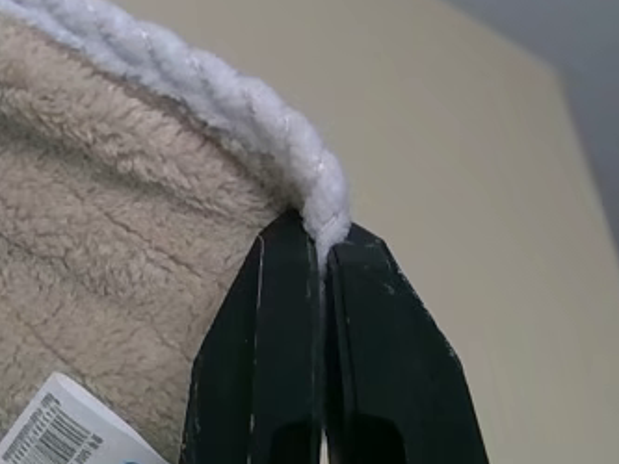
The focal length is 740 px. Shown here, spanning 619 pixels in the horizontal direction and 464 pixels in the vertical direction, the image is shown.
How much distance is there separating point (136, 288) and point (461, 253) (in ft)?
1.305

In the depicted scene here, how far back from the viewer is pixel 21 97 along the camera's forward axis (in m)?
0.128

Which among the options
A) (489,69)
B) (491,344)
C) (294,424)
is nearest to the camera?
(294,424)

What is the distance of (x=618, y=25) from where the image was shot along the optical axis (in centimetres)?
124.0

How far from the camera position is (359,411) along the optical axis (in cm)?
8.1

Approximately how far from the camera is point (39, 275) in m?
0.144

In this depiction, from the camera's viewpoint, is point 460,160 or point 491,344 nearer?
point 491,344

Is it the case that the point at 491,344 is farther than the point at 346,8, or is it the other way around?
the point at 346,8

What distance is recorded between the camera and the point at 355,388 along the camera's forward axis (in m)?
0.084

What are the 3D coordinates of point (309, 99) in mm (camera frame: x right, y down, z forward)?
(-1, -98, 539)

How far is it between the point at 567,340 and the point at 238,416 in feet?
1.545

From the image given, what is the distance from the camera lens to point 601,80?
1.315m

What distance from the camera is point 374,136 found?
55.8 centimetres

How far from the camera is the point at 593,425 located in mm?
464

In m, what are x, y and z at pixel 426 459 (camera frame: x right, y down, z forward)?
(0.011, 0.022, 0.076)

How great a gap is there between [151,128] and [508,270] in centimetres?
44.3

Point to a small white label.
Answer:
[71,451]
